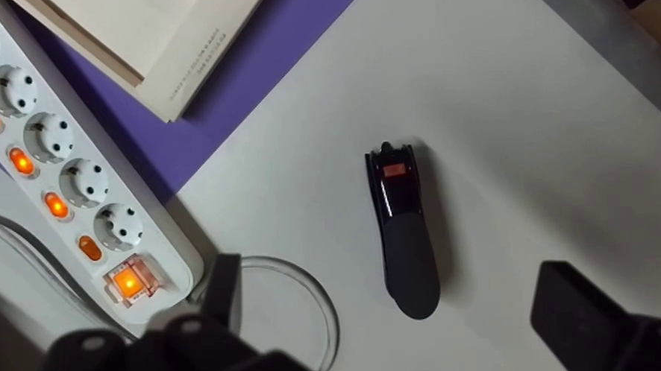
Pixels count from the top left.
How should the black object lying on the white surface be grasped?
Gently, across its narrow sides
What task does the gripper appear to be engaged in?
Approaching a black handheld item
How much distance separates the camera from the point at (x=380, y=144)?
Estimated at 43.4 cm.
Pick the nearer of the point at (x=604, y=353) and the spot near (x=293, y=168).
The point at (x=604, y=353) sits closer.
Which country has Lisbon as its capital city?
Portugal
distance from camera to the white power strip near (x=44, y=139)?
The white power strip near (x=44, y=139) sits about 42.7 cm away.
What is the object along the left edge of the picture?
It is a white power strip with several sockets and orange switches.
